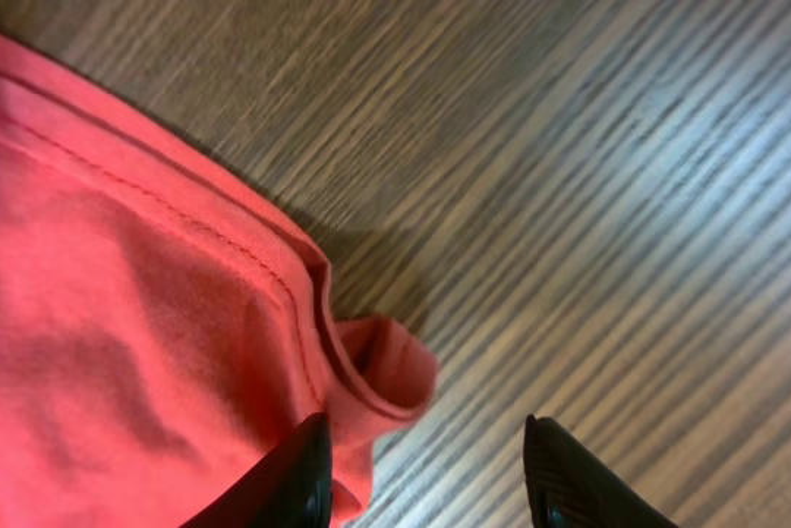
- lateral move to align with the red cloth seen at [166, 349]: 7 centimeters left.
